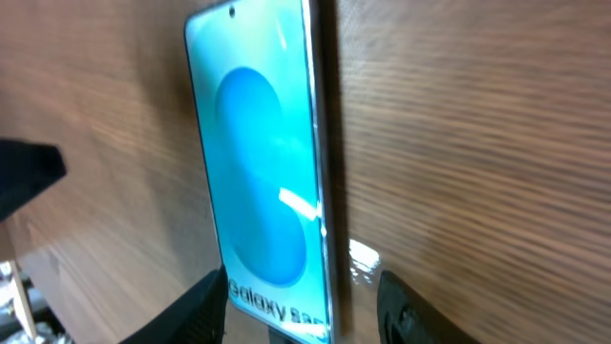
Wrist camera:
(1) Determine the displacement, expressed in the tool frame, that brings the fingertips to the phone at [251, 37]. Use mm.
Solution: 18 mm to the left, then 69 mm up, then 47 mm forward
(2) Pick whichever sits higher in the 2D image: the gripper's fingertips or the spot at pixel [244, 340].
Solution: The gripper's fingertips
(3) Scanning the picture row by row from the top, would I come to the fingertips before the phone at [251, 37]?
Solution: No
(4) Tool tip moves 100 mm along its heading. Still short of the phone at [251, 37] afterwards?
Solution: No
